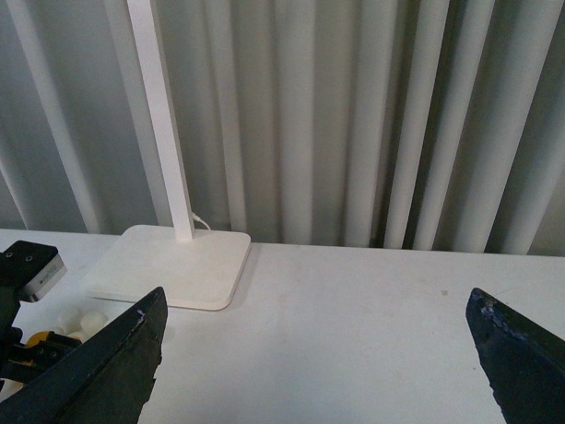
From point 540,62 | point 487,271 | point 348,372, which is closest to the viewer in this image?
point 348,372

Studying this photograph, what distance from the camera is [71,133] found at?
60.9cm

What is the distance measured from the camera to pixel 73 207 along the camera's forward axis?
0.71 meters

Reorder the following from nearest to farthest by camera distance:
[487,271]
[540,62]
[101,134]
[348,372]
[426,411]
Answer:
1. [426,411]
2. [348,372]
3. [540,62]
4. [487,271]
5. [101,134]

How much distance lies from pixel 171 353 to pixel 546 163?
558 mm

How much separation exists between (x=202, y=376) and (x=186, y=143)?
368mm

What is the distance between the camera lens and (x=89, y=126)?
621 millimetres

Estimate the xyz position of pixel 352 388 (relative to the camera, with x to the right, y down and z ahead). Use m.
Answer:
(0.074, 0.186, 0.384)

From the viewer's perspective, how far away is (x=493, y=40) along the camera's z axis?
475 millimetres

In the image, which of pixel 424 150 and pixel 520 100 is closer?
pixel 520 100

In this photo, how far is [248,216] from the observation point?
0.67m

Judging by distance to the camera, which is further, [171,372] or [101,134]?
[101,134]

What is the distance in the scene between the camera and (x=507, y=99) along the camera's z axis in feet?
1.56

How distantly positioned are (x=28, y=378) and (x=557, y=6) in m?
0.64

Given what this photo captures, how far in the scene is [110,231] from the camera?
73.2 centimetres

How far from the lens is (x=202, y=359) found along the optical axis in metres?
0.42

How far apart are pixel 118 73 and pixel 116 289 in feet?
1.08

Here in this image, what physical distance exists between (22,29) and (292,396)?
2.003ft

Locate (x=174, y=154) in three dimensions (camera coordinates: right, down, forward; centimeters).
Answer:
(-15.0, -8.0, 51.1)

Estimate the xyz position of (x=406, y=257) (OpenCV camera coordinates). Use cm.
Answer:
(20.0, 7.3, 58.9)

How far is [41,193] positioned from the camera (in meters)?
0.70

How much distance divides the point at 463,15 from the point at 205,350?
19.96 inches

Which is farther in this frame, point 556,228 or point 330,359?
point 556,228
